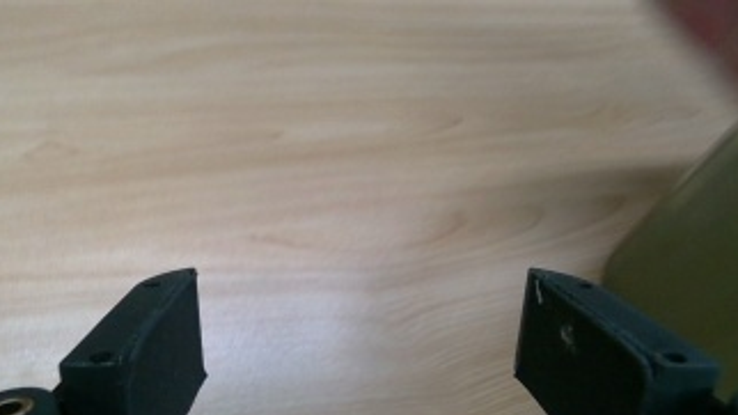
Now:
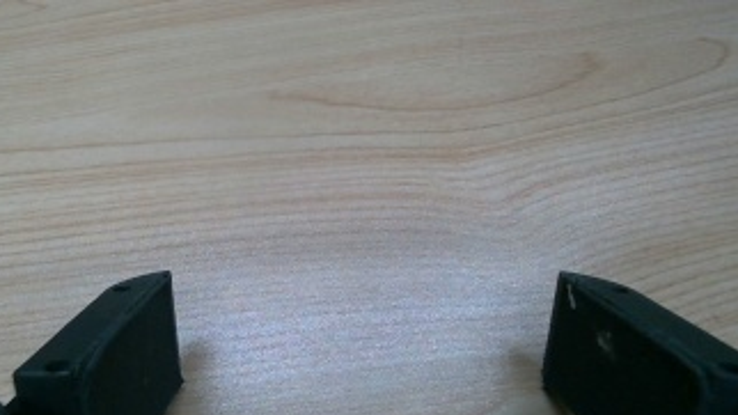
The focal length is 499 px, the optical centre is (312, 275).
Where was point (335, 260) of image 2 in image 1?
[298, 362]
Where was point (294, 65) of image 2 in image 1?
[266, 213]
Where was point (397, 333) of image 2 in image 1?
[336, 410]
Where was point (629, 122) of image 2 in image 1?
[479, 265]
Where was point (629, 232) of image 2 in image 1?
[473, 343]
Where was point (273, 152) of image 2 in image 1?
[255, 282]
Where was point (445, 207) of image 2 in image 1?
[366, 325]
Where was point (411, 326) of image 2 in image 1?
[344, 406]
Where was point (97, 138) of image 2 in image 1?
[131, 268]
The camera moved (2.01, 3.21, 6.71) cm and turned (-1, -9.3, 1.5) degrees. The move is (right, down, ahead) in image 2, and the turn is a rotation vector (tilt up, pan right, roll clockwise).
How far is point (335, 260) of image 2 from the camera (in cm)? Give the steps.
Match in image 1: (298, 362)
Lens distortion: small
Without the rotation = (298, 362) rotated by (1, 9.3, -1.5) degrees = (382, 353)
Parallax in y = 353 - 260 = 93 px
Pixels from centre = 353 - 275 = 78 px
Depth = (focal length * move down - pixels from centre * move ahead) / parallax = (499 * 3.21 - 78 * 6.71) / 93 = (1601.79 - 523.38) / 93 = 1078.41 / 93 = 11.6 cm
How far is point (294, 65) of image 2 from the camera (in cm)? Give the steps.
Match in image 1: (266, 213)
Lens distortion: small
Without the rotation = (266, 213) rotated by (1, 9.3, -1.5) degrees = (345, 204)
Parallax in y = 204 - 65 = 139 px
Pixels from centre = 204 - 275 = -71 px
Depth = (focal length * move down - pixels from centre * move ahead) / parallax = (499 * 3.21 - (-71) * 6.71) / 139 = (1601.79 - (-476.41)) / 139 = 2078.2 / 139 = 15.0 cm
